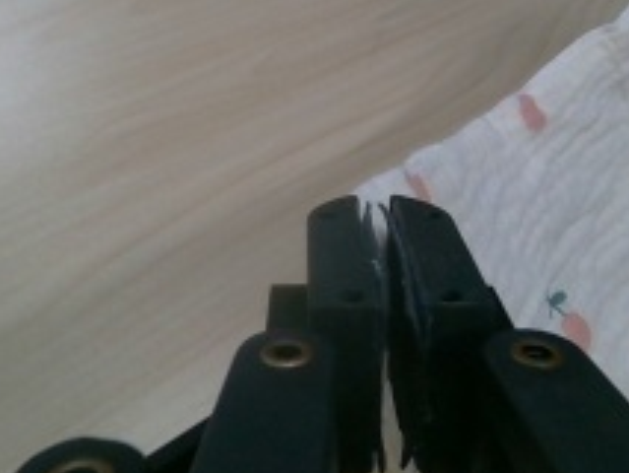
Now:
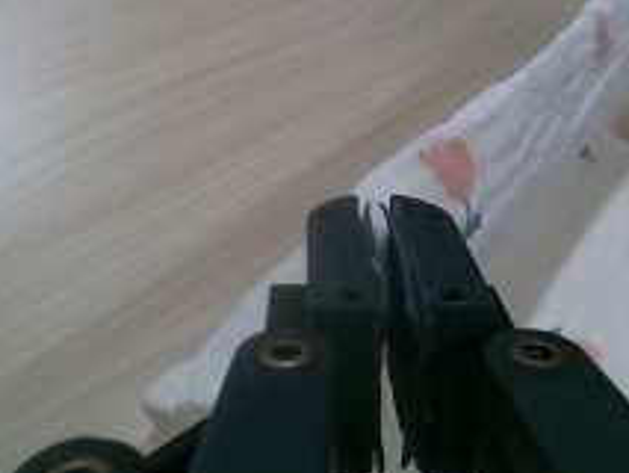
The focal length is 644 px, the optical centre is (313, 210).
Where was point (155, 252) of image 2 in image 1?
hidden
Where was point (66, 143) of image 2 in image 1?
[122, 256]
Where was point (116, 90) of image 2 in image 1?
[179, 177]
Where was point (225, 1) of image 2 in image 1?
[298, 51]
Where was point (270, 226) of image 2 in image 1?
hidden
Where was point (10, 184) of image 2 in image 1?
[56, 319]
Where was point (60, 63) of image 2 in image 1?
[112, 137]
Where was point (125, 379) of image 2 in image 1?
out of view
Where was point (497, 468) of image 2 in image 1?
on the gripper
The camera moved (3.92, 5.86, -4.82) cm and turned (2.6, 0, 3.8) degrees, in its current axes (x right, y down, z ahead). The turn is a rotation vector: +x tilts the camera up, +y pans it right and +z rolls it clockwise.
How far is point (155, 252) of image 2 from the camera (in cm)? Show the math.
Match in image 1: hidden, so can't triangulate
Depth by eye ≈ 23.6 cm
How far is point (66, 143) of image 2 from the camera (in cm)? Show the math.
Match in image 1: (122, 256)
Lens distortion: small
Without the rotation = (122, 256) rotated by (-2.6, 0, -3.8) degrees = (126, 298)
Disparity in y = 298 - 143 = 155 px
Pixels from centre = 298 - 210 = 88 px
Depth = (focal length · move down - pixels from centre · move ahead) / disparity = (644 · 5.86 - 88 · (-4.82)) / 155 = (3773.84 - (-424.16)) / 155 = 4198 / 155 = 27.1 cm
